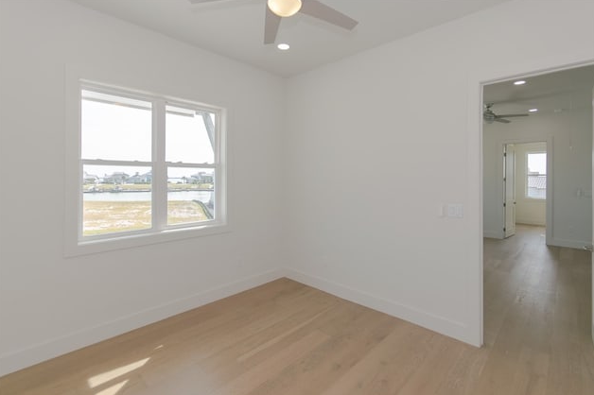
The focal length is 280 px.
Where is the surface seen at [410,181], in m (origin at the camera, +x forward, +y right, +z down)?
(2.96, 1.20, -0.17)

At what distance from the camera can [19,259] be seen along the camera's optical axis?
7.19ft

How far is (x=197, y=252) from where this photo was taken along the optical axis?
3308 millimetres

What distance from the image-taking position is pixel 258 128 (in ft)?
12.8

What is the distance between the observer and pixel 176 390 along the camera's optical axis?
1967 millimetres

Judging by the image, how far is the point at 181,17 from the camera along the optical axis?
2.61 metres

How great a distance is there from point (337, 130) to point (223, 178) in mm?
1586

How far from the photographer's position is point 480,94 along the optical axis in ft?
8.24

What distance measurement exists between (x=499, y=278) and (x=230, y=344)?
13.1ft

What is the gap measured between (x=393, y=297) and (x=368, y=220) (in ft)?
2.93

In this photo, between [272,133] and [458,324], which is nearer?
[458,324]

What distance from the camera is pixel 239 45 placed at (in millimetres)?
3158

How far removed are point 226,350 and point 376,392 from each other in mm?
1275

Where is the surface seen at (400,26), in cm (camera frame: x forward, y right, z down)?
(274, 102, -168)

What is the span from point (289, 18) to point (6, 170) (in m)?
2.64

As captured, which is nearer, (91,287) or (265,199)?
(91,287)

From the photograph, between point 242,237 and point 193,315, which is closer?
point 193,315

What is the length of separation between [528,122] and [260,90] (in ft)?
21.2

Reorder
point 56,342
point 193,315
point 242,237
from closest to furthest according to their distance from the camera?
point 56,342 → point 193,315 → point 242,237

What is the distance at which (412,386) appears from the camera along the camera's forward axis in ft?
6.60

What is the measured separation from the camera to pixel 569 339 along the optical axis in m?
2.56

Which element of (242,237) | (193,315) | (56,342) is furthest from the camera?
(242,237)

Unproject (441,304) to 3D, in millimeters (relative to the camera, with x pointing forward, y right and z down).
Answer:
(2757, 1425, 1059)
